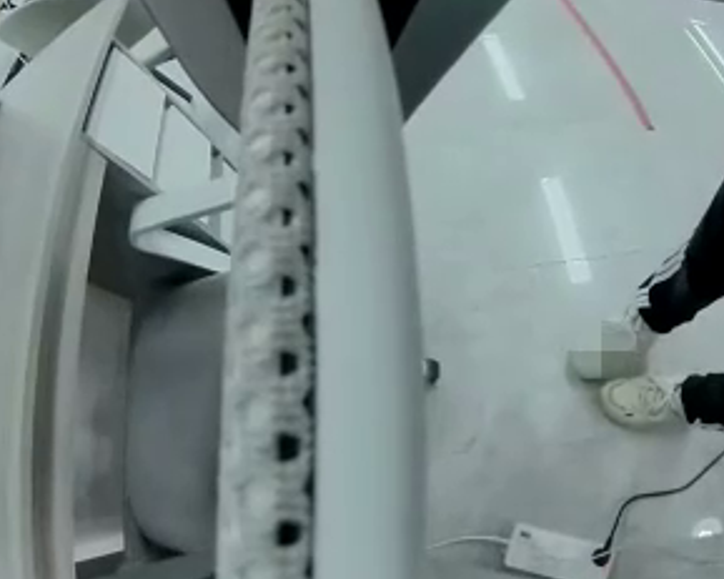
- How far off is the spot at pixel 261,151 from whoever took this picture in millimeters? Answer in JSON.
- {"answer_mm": 67}
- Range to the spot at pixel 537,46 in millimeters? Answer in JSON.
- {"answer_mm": 1087}
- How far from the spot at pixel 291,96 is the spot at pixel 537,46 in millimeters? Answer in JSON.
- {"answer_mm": 1369}
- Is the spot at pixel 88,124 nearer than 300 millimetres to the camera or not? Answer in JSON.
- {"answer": false}
